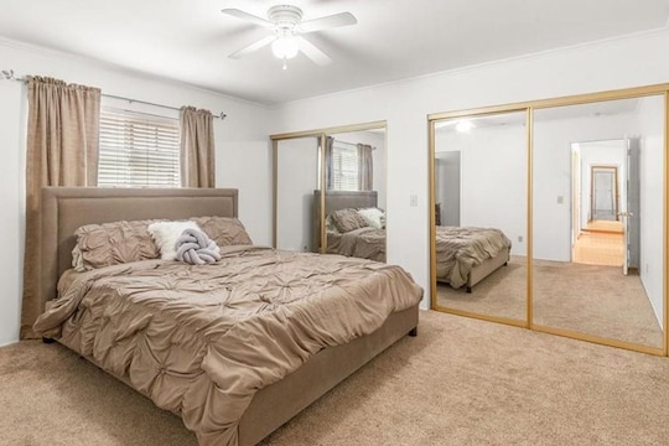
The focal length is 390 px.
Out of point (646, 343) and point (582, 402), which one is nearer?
point (582, 402)

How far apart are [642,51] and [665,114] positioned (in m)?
0.51

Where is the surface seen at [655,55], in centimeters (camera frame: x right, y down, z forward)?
(238, -125, 306)

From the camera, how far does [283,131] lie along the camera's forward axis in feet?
17.3

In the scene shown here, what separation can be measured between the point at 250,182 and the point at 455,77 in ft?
9.01

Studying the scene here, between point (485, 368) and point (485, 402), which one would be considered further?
point (485, 368)

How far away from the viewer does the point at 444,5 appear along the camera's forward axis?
260 centimetres

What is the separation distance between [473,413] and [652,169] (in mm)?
2448

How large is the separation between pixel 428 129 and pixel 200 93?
262 centimetres

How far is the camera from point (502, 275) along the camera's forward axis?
400 centimetres

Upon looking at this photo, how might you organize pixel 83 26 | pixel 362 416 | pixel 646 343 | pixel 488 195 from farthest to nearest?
1. pixel 488 195
2. pixel 646 343
3. pixel 83 26
4. pixel 362 416

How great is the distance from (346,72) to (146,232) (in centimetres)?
246

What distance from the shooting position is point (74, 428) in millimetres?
2009

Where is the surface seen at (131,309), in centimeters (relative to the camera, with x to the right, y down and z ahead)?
(-117, 49, 221)

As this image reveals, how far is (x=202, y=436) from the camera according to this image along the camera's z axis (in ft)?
5.46

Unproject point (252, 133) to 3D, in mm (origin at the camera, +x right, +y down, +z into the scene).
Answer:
(-1102, -1195, 5156)

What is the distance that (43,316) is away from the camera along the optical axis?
105 inches

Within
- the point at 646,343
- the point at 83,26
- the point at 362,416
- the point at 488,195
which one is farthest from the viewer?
the point at 488,195

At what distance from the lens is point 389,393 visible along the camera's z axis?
2.44 meters

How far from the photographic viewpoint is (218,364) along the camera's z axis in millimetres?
1719

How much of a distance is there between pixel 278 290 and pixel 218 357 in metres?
0.72

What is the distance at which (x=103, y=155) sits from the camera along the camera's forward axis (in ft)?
12.1

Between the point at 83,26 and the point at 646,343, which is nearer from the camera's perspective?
the point at 83,26
